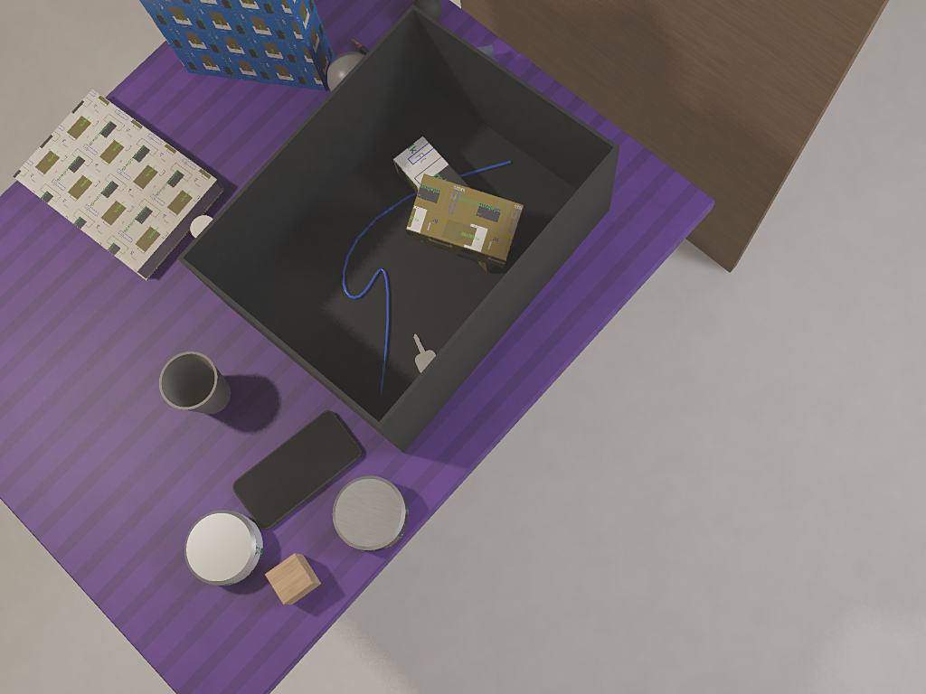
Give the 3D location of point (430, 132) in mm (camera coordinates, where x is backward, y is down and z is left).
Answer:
(-1215, -282, 42)

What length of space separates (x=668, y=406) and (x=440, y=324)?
870mm

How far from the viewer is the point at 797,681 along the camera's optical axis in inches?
67.84

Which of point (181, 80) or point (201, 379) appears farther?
point (181, 80)

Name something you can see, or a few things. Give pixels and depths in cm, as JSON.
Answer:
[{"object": "key", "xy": [423, 356], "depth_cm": 113.3}, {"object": "can", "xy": [370, 513], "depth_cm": 105.9}]

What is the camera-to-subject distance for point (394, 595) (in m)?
1.827

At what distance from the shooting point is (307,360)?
114.8 centimetres

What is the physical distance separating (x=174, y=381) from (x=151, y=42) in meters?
1.410

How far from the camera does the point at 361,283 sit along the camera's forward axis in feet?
3.833

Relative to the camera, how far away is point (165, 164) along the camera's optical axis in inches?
47.42

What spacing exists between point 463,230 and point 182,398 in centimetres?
39.7

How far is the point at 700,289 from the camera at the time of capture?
193.7cm

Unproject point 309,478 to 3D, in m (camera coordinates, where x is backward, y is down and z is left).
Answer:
(-1.103, 0.157, 0.183)

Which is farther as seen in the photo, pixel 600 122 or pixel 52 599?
pixel 52 599

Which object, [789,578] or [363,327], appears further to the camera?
[789,578]

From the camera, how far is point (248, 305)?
117.3 cm

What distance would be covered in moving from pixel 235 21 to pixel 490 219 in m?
0.405

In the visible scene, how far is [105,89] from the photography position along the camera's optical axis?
7.181 ft
